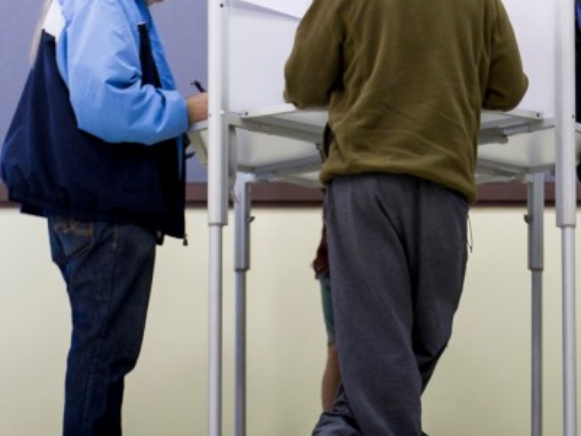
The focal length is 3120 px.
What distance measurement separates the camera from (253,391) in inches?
341

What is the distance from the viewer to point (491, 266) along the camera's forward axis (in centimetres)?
871

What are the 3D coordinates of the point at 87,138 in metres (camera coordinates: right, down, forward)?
(-0.45, -0.17, 6.89)

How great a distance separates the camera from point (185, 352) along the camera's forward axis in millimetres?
8701

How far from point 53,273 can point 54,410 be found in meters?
0.38

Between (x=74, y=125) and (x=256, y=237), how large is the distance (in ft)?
6.19

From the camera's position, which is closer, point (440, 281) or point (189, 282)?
point (440, 281)

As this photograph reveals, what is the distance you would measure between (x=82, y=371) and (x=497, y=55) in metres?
1.22

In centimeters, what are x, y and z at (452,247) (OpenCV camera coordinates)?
(32, 6, 612)

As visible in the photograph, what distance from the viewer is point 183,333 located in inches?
343

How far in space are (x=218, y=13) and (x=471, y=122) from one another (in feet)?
2.80

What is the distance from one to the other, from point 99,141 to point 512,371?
7.01 ft

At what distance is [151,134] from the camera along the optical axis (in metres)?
6.75

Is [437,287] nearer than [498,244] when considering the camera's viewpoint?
Yes

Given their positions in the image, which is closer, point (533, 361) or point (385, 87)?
point (385, 87)

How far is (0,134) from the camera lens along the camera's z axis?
351 inches

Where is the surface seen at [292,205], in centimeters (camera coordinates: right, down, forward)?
(1, -3, 875)

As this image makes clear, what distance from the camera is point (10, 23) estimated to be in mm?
8960

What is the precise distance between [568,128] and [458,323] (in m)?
2.02

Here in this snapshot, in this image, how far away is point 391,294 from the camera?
6000mm

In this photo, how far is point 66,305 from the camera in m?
8.74
